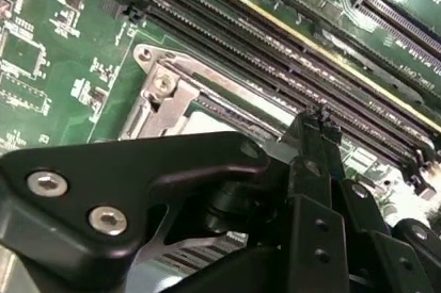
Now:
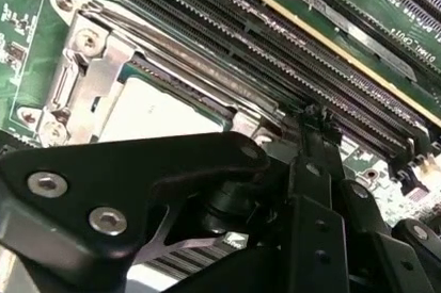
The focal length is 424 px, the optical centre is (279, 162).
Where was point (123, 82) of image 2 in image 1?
[188, 116]
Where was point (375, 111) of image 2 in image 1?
[390, 129]
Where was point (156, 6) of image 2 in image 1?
[219, 55]
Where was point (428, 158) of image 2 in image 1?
[434, 164]
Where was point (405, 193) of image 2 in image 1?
[418, 194]
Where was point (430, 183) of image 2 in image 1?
[437, 184]
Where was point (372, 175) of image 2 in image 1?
[387, 183]
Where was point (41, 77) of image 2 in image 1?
[116, 115]
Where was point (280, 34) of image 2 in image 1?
[314, 73]
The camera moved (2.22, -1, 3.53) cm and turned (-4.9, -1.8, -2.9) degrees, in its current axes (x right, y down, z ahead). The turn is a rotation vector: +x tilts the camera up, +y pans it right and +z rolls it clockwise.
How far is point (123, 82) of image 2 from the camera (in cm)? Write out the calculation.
Match in image 1: (188, 116)
Lens distortion: small
Without the rotation = (188, 116) rotated by (4.9, 1.8, 2.9) degrees = (204, 75)
Parallax in x = 204 - 123 = 81 px
Pixels from centre = 204 - 279 = -75 px
Depth = (focal length * move right - pixels from centre * move ahead) / parallax = (424 * 2.22 - (-75) * 3.53) / 81 = (941.28 - (-264.75)) / 81 = 1206.03 / 81 = 14.9 cm
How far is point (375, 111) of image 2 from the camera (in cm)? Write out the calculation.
Match in image 1: (390, 129)
Lens distortion: small
Without the rotation = (390, 129) rotated by (4.9, 1.8, 2.9) degrees = (408, 98)
Parallax in x = 408 - 375 = 33 px
Pixels from centre = 408 - 279 = 129 px
Depth = (focal length * move right - pixels from centre * move ahead) / parallax = (424 * 2.22 - 129 * 3.53) / 33 = (941.28 - 455.37) / 33 = 485.91 / 33 = 14.7 cm
